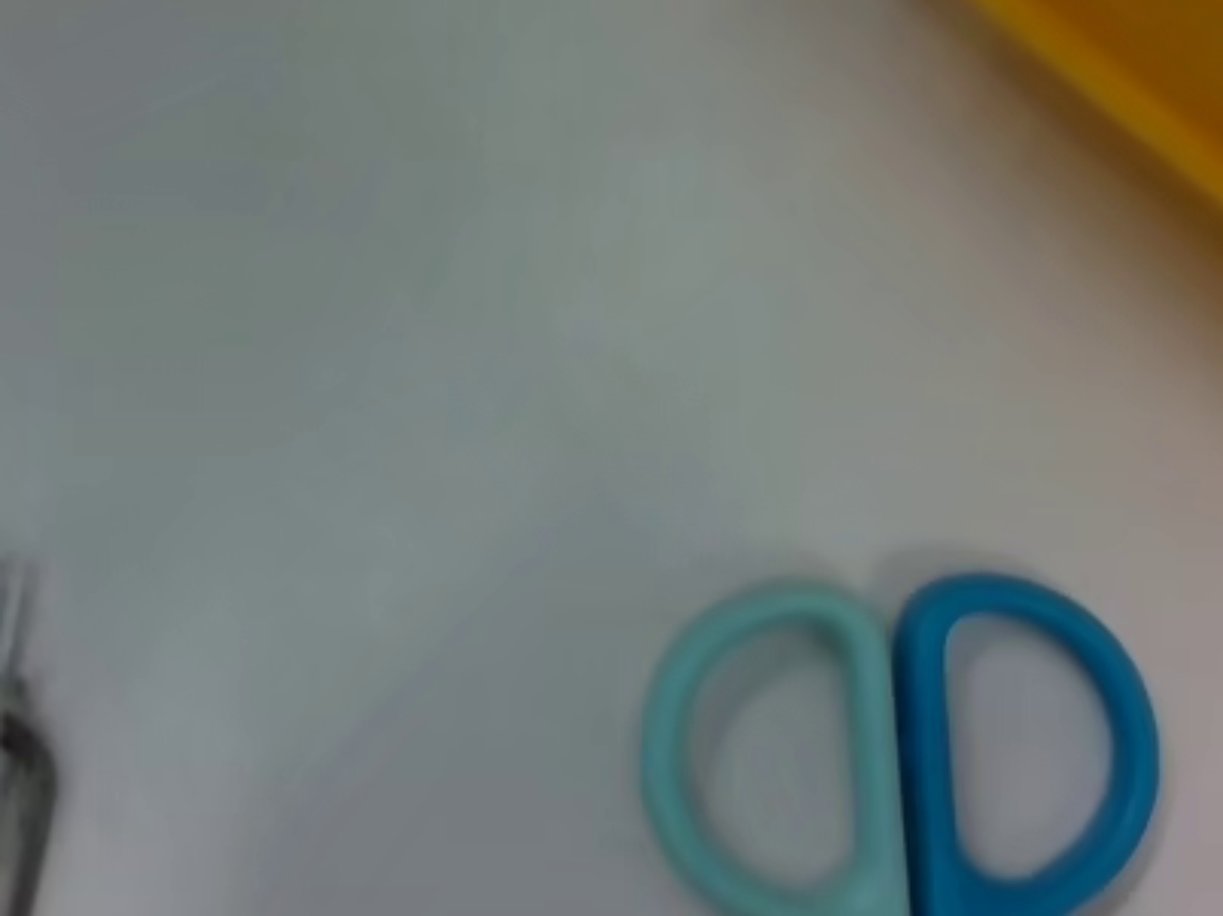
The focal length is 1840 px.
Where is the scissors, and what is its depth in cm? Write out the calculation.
Position in the image: (911, 908)
Edge pixels: (646, 806), (1151, 806)
Size in pixels = 1151 − 646 = 505 px
Physical size ≈ 5.1 cm
Depth = focal length × physical size / size in pixels = 1840 × 5.1 / 505 = 18.6 cm
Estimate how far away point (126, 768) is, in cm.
19.0
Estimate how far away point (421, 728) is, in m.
0.191
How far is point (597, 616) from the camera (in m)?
0.193
